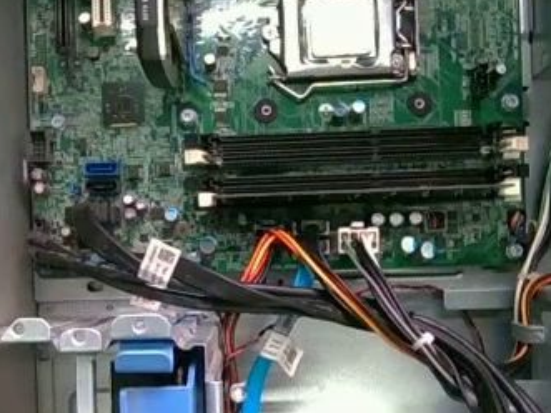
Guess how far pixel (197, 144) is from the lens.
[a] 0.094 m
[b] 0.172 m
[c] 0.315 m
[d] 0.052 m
[c]
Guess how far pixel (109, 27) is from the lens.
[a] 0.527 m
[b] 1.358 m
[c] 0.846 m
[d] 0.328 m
[d]
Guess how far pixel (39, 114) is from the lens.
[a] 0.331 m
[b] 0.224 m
[a]
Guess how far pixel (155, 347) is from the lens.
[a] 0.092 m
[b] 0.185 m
[b]
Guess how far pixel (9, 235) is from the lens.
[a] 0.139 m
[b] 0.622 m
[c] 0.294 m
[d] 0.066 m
[c]
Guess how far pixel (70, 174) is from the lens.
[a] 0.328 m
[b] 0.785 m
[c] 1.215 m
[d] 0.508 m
[a]
